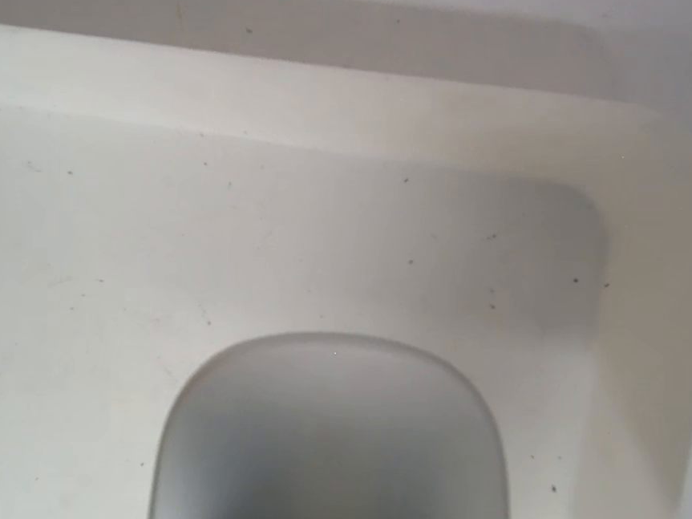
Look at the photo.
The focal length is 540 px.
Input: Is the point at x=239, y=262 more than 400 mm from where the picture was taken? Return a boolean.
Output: false
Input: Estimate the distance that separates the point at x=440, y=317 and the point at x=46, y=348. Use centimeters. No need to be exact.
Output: It's about 13 cm.
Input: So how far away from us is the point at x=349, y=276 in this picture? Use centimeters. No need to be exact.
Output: Roughly 18 cm.
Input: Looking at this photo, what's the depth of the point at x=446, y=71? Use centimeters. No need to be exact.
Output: Close to 18 cm.
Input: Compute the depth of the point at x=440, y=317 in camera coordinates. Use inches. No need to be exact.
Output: About 7 in.
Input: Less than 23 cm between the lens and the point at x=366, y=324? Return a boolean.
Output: true
